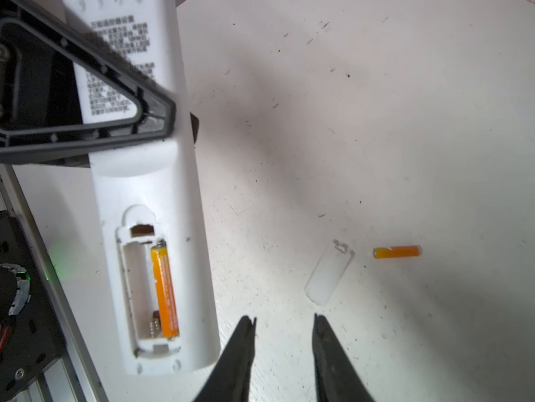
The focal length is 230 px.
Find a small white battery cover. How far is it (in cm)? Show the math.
Position in the image: (333, 263)
Edge pixels: (316, 265), (339, 279)
Apparent size = √((339 − 316)² + (279 − 265)²) = 27 px
Actual size ≈ 2.6 cm
Distance = focal length × actual size / apparent size = 230 × 2.6 / 27 = 22.1 cm
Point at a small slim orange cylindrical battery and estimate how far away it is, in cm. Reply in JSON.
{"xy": [159, 250], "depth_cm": 10.8}
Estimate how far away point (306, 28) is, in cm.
35.1
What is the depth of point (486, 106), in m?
0.278
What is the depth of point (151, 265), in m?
0.115
